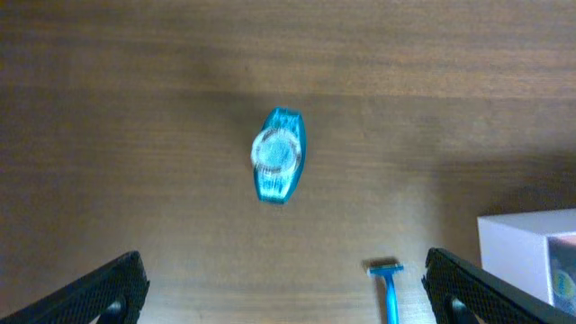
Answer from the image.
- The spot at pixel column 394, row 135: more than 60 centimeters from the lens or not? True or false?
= false
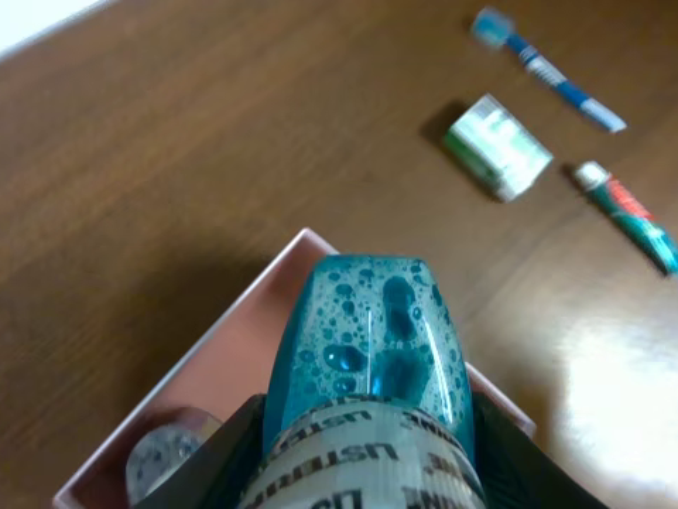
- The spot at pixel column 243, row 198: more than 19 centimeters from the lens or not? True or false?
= true
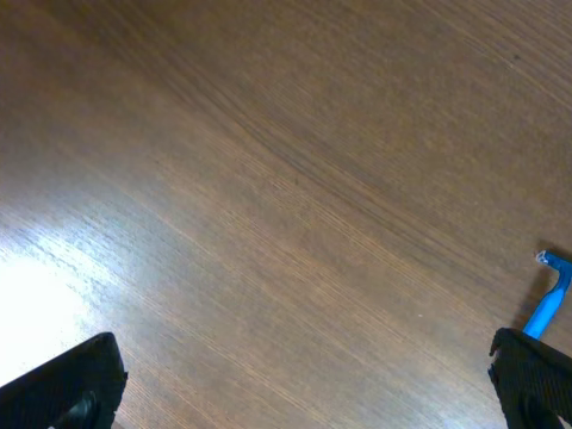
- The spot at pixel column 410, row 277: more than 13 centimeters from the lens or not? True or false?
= true
